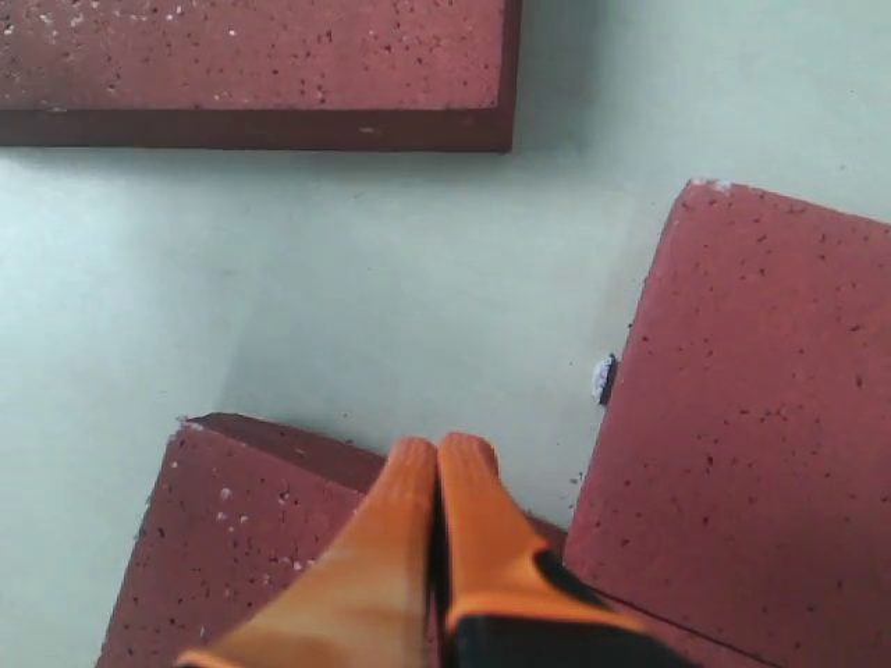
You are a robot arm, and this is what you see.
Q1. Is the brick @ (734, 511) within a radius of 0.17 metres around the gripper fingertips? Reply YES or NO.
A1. YES.

